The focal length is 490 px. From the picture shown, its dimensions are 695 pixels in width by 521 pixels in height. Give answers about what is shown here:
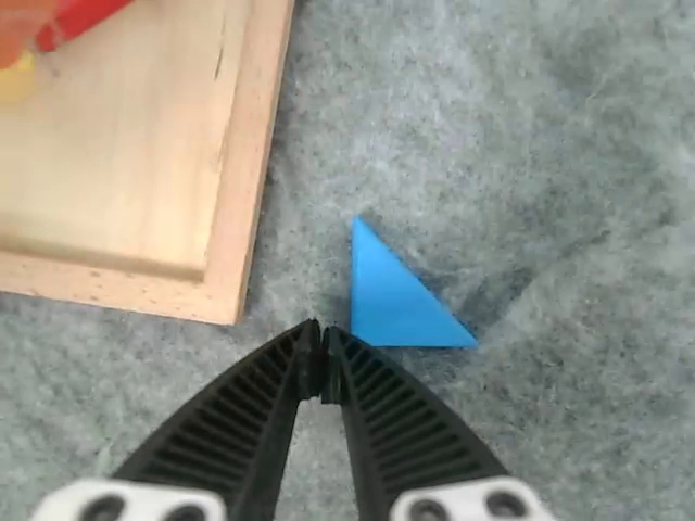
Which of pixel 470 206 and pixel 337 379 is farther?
pixel 470 206

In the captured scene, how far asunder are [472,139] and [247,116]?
6.2cm

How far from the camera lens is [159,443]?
0.270 feet

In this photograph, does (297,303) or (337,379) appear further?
(297,303)

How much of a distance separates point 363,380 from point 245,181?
0.058 m

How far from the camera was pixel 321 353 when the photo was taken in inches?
4.80

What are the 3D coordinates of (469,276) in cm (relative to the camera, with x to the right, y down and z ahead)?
(3.1, 0.4, 13.8)

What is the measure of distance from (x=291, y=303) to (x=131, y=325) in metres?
0.043

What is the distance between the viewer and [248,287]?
0.134 meters

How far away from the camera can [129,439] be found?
13.3 centimetres

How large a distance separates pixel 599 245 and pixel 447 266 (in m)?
0.044

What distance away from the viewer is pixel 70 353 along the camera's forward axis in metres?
0.131

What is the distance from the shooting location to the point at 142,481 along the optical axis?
7.5 cm

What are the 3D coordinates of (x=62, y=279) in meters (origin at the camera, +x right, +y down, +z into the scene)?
(-0.073, 0.005, 0.121)

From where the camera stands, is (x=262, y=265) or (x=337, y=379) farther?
(x=262, y=265)

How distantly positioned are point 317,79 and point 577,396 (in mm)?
116

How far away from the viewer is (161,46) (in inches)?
5.09

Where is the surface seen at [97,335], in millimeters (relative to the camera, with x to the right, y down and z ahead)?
(-70, 20, 132)

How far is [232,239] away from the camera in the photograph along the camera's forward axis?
125 mm

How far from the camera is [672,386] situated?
0.142 meters

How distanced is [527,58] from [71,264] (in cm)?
13.3
